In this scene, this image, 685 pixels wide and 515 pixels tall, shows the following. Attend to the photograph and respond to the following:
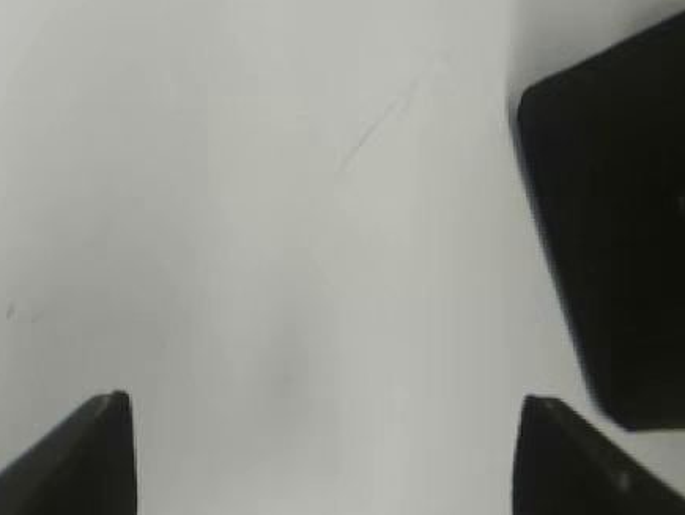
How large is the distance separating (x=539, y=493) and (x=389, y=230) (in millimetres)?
239

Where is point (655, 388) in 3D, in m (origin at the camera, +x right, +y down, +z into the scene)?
(0.131, 0.055, 0.333)

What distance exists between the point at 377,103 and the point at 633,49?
10.7cm

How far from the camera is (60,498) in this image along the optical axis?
0.289 ft

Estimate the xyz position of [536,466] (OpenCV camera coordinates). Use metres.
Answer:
(0.027, 0.029, 0.109)

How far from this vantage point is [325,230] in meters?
0.338

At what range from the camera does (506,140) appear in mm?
359

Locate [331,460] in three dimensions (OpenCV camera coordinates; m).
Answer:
(-0.005, 0.086, 0.328)

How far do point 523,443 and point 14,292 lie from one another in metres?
0.252

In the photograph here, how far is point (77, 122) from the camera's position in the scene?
0.323 m

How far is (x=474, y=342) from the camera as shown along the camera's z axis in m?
0.345

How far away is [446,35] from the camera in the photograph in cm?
36.1

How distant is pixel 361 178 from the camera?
34.4 cm

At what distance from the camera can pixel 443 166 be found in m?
0.352

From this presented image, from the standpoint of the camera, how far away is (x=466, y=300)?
34.6 centimetres

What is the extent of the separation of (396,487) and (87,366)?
5.45 inches

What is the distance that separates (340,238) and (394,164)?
42 millimetres
